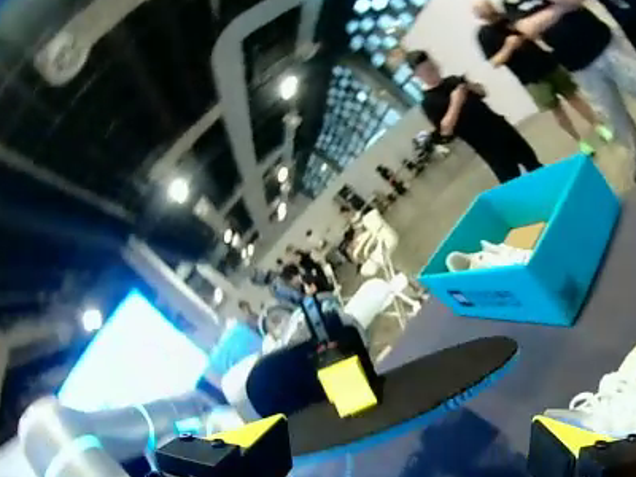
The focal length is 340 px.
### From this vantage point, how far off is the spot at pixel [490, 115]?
1.81 metres

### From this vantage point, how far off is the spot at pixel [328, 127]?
7.50 metres

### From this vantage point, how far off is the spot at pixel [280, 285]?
3.50 metres

